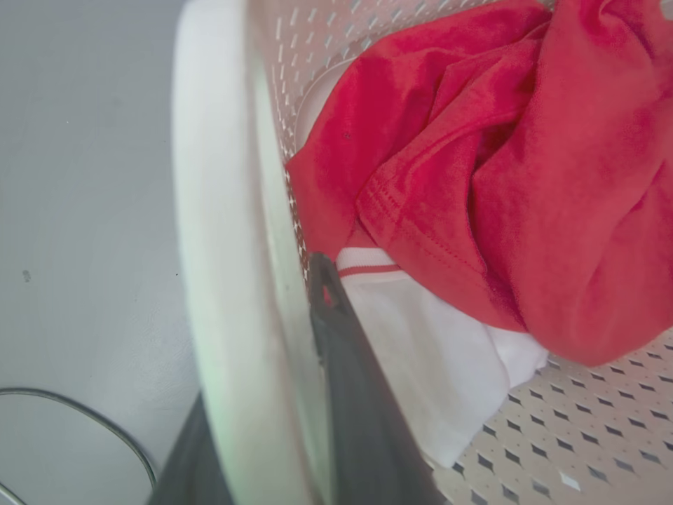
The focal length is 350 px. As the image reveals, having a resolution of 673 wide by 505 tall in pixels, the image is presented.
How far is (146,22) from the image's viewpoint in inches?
14.88

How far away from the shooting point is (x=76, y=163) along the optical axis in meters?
0.376

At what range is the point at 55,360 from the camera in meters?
0.371

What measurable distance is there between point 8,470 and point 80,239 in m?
0.288

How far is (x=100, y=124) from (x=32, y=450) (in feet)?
1.284

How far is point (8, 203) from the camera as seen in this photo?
1.211 ft

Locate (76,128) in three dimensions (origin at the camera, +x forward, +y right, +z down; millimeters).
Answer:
(375, -313, -150)

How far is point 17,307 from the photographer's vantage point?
1.210ft

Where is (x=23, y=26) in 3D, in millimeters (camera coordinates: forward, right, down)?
(364, -386, -281)

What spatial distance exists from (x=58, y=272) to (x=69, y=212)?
7.2 cm

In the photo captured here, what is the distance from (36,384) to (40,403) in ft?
0.084

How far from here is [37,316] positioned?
0.371 metres

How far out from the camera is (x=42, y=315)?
1.218 feet

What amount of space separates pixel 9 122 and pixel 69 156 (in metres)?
0.092

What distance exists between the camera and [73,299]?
1.220 feet

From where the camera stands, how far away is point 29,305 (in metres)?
0.370

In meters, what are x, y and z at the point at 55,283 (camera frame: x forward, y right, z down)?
(0.373, -0.332, 0.037)

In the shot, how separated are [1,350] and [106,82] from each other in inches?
13.62
